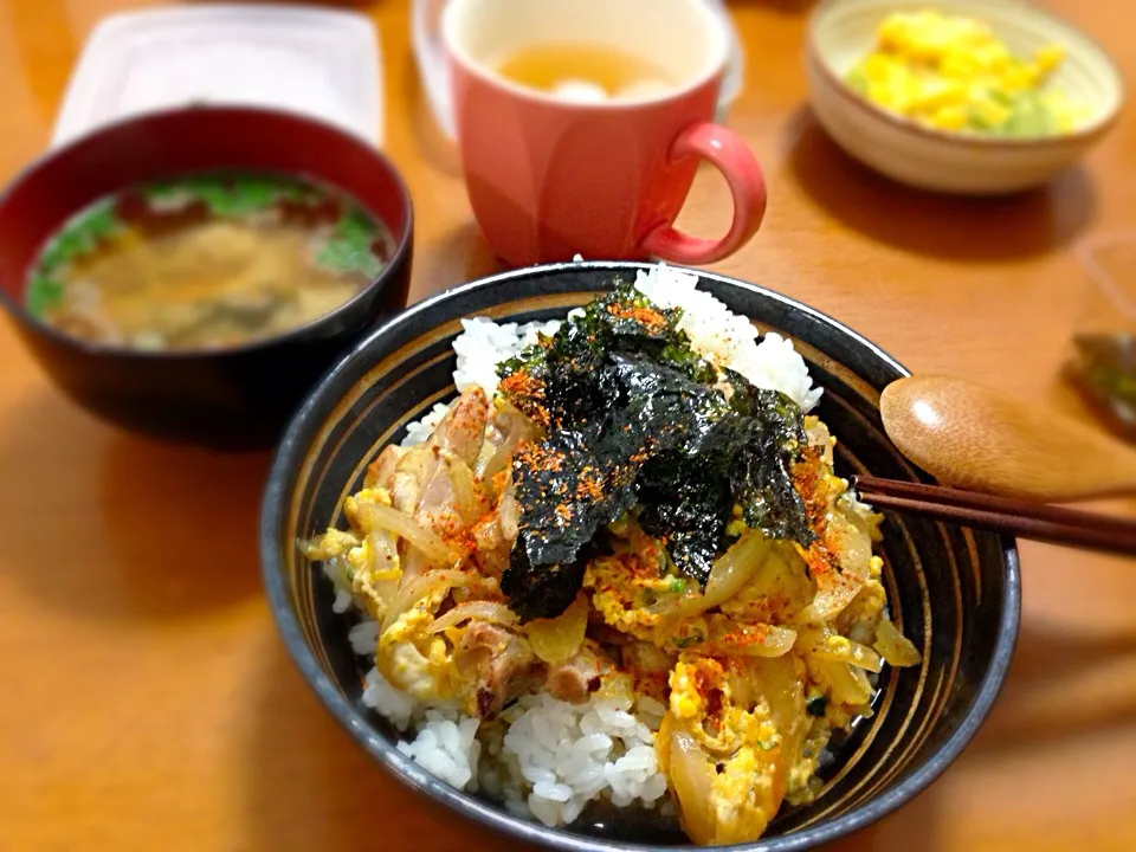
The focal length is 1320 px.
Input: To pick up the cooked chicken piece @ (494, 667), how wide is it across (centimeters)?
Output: About 2.0 cm
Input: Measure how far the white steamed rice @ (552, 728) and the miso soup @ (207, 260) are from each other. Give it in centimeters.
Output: About 17.9 cm
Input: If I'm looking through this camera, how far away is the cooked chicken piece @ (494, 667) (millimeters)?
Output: About 285 mm
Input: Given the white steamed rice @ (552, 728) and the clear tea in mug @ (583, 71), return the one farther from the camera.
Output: The clear tea in mug
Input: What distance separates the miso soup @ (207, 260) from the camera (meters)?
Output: About 0.384 m
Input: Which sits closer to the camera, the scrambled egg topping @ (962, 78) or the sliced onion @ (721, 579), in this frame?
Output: The sliced onion
